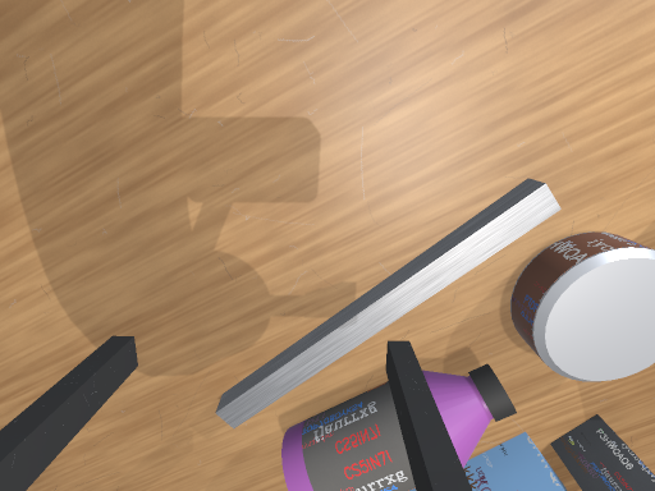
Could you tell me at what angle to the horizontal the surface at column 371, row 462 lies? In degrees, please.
31

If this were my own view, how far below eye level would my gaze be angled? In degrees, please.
70

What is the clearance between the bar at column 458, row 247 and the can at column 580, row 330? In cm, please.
2.4

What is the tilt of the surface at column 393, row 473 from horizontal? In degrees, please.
11

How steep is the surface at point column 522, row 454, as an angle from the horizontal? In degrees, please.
90

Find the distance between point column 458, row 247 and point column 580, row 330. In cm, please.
8.0

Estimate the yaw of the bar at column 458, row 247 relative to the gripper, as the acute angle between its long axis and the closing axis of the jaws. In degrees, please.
40

